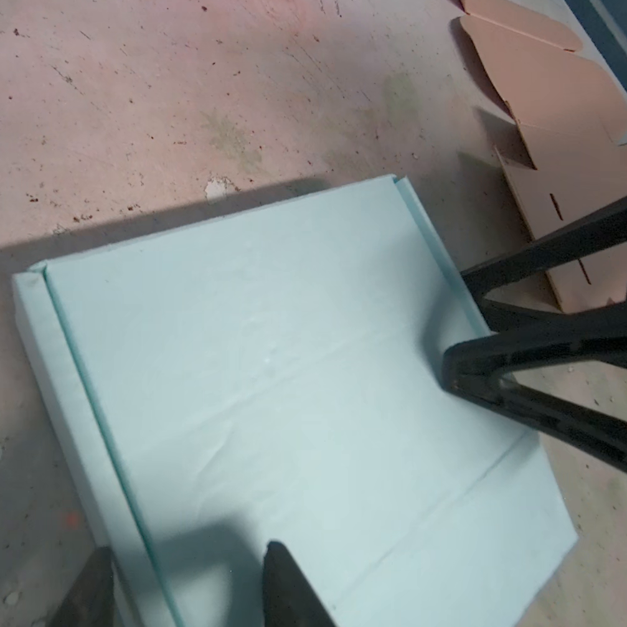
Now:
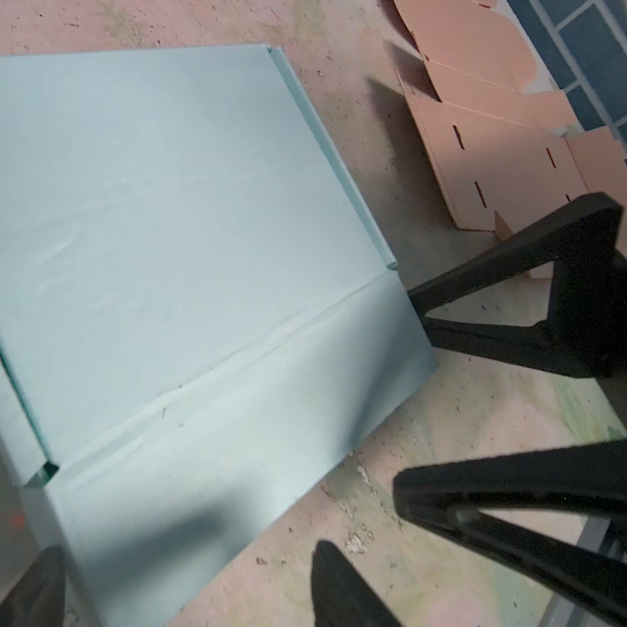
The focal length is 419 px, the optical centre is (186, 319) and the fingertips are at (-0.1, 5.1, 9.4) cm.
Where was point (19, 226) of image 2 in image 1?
[177, 431]
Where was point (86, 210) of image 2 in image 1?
[236, 402]
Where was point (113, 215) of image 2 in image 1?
[265, 397]
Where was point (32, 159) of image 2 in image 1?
[188, 347]
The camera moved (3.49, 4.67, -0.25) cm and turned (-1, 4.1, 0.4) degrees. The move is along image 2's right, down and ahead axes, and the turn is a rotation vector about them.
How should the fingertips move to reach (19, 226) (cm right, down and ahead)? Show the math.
Match in image 1: (177, 431)
Lens distortion: small
Corrected for the turn = (177, 431) rotated by (1, -4.1, -0.4) degrees = (148, 424)
Parallax in y = 424 - 226 = 198 px
Pixels from centre = 424 - 319 = 105 px
Depth = (focal length · move down - pixels from centre · move ahead) / parallax = (419 · 4.67 - 105 · (-0.25)) / 198 = (1956.73 - (-26.25)) / 198 = 1982.98 / 198 = 10.0 cm
Right of the camera = (x - centre x) · depth / focal length = (19 - 186) · 10.0 / 419 = -4.0 cm
Down from the camera = (y - centre y) · depth / focal length = (226 - 319) · 10.0 / 419 = -2.2 cm
Offset = (right, down, depth) - fingertips = (-4.0, -2.2, 10.0) - (-0.1, 5.1, 9.4) = (-3.9, -7.3, 0.6) cm
Is that point where the fingertips would close? no
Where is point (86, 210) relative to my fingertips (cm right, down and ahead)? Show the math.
Match in image 1: (236, 402)
Lens distortion: small
Corrected for the turn = (236, 402) rotated by (1, -4.1, -0.4) degrees = (206, 394)
Parallax in y = 394 - 210 = 184 px
Pixels from centre = 394 - 319 = 75 px
Depth = (focal length · move down - pixels from centre · move ahead) / parallax = (419 · 4.67 - 75 · (-0.25)) / 184 = (1956.73 - (-18.75)) / 184 = 1975.48 / 184 = 10.7 cm
Right of the camera ≈ -2.6 cm
Down from the camera ≈ -2.6 cm
Offset = (right, down, depth) - fingertips = (-2.6, -2.6, 10.7) - (-0.1, 5.1, 9.4) = (-2.5, -7.7, 1.3) cm
Is that point where the fingertips would close? no
